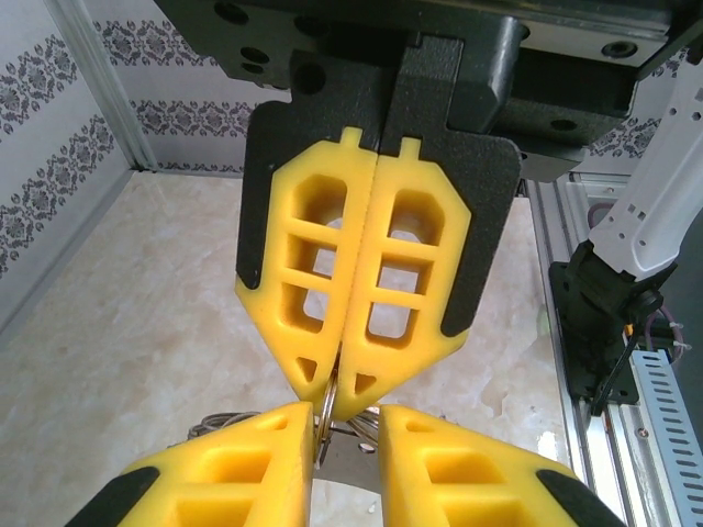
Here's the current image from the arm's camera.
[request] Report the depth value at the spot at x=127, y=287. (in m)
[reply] 0.63 meters, roughly.
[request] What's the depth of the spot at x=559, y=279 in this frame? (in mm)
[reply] Roughly 580 millimeters from the viewpoint.
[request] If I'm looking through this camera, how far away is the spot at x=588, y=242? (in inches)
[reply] About 18 inches from the camera.
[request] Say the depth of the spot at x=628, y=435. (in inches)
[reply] The spot at x=628, y=435 sits about 18 inches away.
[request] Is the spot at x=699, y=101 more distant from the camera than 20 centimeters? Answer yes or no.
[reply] Yes
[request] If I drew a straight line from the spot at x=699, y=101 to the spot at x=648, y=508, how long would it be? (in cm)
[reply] 37 centimeters or so.
